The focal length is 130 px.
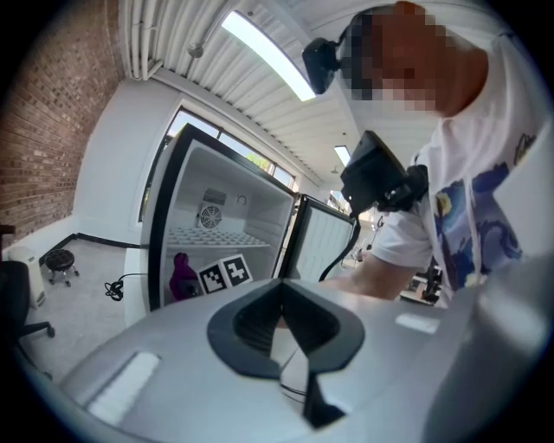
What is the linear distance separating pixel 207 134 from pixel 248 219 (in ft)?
1.256

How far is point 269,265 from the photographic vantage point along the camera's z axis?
44.8 cm

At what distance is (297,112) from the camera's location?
1657mm

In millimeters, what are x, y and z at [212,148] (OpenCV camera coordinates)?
(-107, -113, 188)

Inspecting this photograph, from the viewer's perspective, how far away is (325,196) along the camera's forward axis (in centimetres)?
372.5

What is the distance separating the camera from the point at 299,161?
329.9cm

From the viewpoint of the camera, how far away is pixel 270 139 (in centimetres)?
253.3

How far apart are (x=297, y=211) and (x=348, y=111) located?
1618 millimetres

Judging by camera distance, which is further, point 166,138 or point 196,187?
point 166,138

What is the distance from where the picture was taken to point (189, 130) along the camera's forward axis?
6.02 inches

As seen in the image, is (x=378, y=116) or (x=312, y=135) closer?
(x=378, y=116)

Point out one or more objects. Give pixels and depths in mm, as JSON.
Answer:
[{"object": "fridge", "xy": [165, 215], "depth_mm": 163}, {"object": "cloth", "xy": [181, 275], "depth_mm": 268}]

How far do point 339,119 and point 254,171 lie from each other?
6.802ft

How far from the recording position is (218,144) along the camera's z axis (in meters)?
0.193

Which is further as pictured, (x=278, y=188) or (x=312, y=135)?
(x=312, y=135)

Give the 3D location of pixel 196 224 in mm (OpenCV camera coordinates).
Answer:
(-260, 26, 383)

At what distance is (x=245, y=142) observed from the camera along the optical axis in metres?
2.513

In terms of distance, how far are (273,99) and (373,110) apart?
1.366 meters
